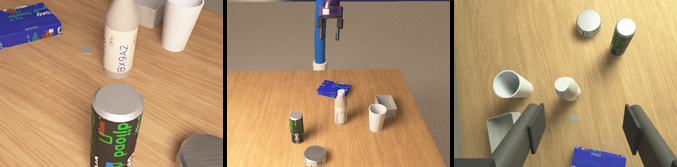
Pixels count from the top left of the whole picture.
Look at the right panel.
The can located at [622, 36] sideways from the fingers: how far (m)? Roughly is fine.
right 0.09
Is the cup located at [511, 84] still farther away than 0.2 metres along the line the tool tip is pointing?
yes
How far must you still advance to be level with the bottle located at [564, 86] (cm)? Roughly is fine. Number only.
20
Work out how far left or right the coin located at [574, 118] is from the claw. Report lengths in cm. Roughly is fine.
left 4
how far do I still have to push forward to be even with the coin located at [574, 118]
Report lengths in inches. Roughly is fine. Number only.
12
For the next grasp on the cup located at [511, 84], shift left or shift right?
left
